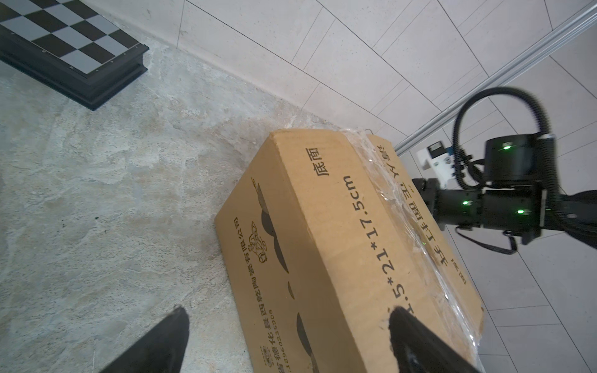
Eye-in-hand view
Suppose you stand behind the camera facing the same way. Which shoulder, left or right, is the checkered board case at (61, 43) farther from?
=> right
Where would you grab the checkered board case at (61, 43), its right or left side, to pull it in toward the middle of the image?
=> right
